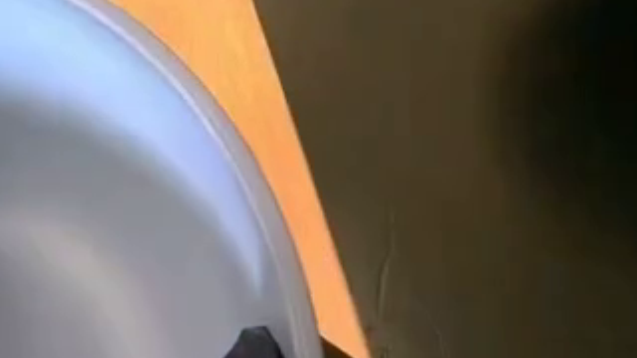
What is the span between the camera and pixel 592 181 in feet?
0.726

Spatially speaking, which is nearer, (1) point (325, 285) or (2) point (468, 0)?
(1) point (325, 285)

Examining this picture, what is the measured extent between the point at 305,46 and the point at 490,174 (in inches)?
2.94

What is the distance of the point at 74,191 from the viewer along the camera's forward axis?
12.6 centimetres

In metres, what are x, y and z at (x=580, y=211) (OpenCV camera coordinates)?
(0.081, 0.011, 0.217)

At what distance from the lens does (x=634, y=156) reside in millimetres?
226

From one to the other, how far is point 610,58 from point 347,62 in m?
0.089

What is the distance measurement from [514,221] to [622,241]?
0.033 metres

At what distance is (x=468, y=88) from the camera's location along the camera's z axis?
22.9 cm

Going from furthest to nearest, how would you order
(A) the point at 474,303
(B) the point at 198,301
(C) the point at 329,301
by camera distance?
(A) the point at 474,303 > (C) the point at 329,301 > (B) the point at 198,301

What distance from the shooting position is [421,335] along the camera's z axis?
0.649ft

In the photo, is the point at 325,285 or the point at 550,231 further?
the point at 550,231

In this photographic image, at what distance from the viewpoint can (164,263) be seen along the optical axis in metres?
0.122

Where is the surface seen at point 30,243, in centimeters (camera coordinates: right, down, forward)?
(-6.2, 1.4, 13.0)

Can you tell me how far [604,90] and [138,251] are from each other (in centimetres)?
17.4

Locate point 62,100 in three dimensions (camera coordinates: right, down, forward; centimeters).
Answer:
(-4.8, -1.5, 11.8)

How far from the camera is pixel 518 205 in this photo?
0.216m

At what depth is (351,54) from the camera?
22.9 centimetres

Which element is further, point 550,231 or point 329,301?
point 550,231

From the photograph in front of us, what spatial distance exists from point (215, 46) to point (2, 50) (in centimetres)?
7.7

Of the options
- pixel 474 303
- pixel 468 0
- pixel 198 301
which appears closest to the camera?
pixel 198 301

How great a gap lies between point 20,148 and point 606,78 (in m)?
0.192

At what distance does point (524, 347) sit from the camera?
200 mm
